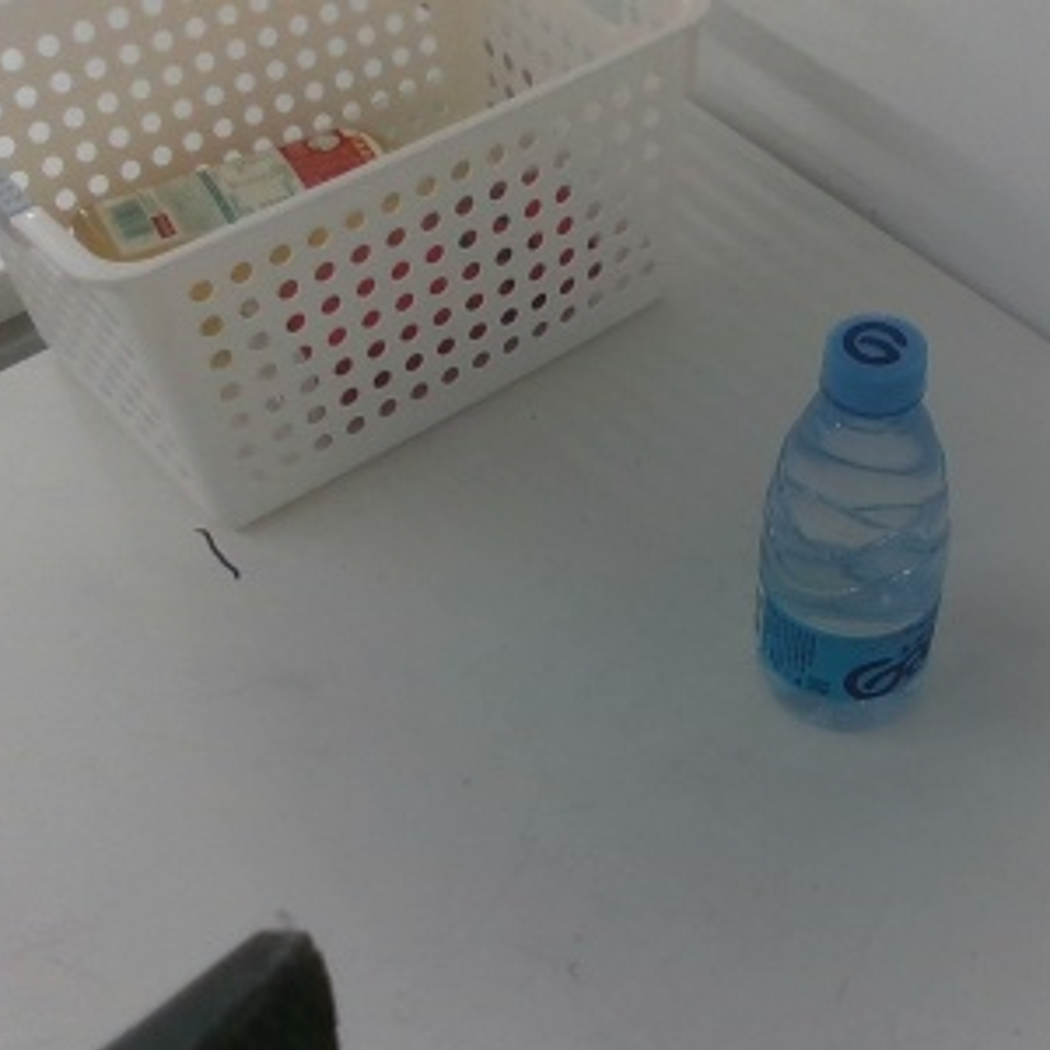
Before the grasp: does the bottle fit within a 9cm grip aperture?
Yes.
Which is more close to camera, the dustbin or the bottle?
The bottle.
